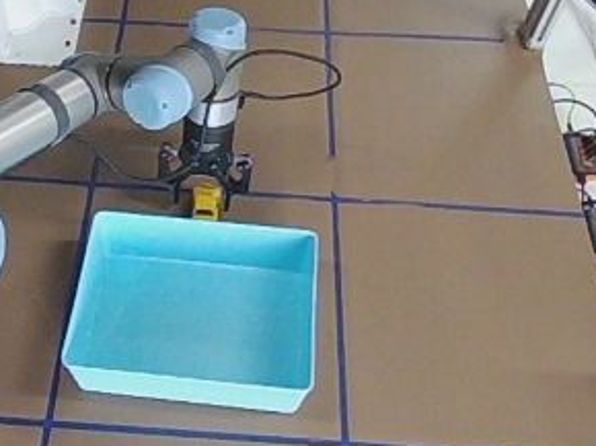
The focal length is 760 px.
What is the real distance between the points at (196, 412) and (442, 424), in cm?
33.4
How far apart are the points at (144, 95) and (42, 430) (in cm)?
46.9
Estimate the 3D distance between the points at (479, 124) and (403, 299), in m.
0.394
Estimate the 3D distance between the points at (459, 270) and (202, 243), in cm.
39.7
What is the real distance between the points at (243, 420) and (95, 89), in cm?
48.4
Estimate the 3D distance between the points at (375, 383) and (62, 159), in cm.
62.0
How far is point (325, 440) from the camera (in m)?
1.008
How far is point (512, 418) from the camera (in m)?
1.028
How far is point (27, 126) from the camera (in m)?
0.909
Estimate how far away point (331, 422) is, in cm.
102.6
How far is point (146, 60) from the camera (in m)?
0.957
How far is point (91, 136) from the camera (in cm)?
131.1
